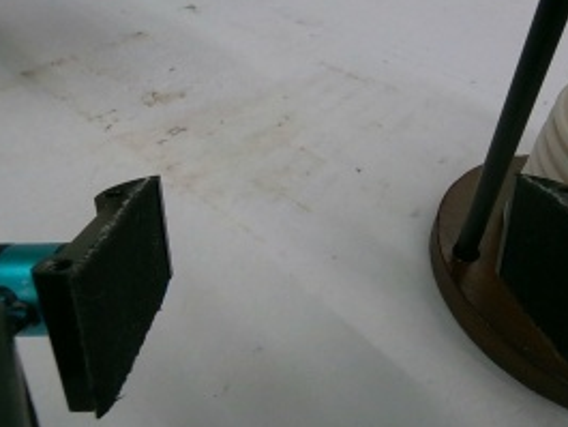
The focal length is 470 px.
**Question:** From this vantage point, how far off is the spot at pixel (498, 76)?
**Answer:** About 25.8 cm.

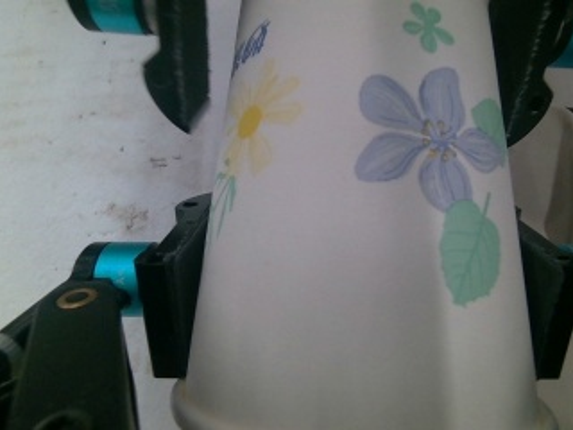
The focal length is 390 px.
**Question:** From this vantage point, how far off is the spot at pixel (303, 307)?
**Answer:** About 5.3 cm.

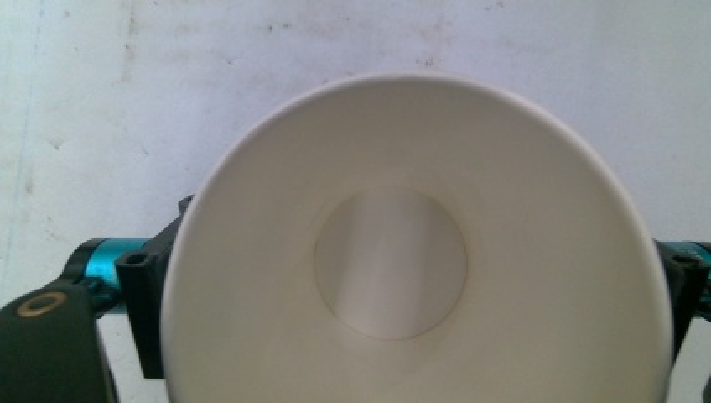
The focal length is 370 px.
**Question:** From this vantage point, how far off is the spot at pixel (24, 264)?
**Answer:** About 14.2 cm.

